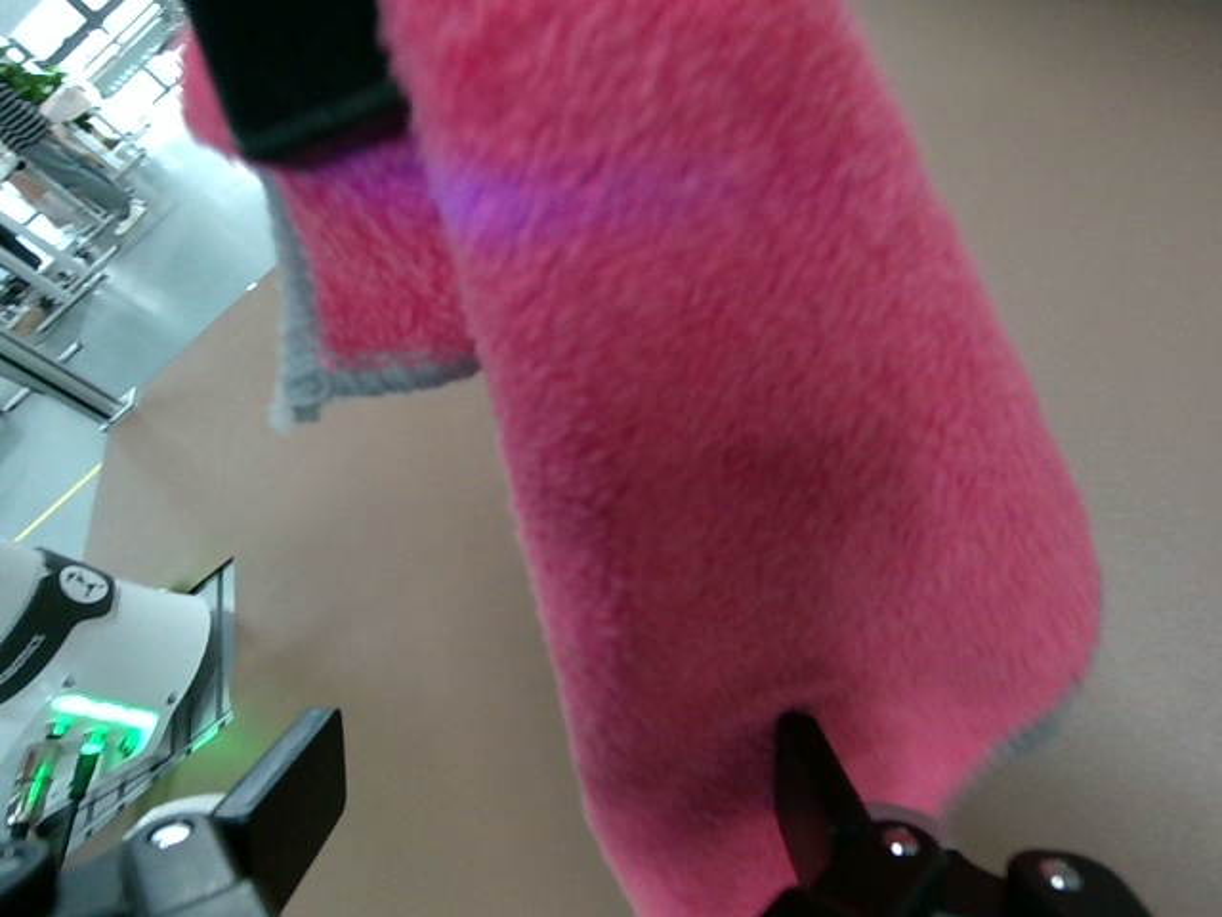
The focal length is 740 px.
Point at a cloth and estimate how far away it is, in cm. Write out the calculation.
Position in the image: (795, 497)
Endpoints: (512, 487), (963, 248)
Apparent span = sqrt((963 - 512)**2 + (487 - 248)**2) = 510 px
Real span ~ 7.7 cm
Distance = focal length * real span / apparent span = 740 * 7.7 / 510 = 11.2 cm
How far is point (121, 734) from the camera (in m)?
0.595
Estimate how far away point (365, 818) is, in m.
0.469
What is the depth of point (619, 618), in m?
0.127
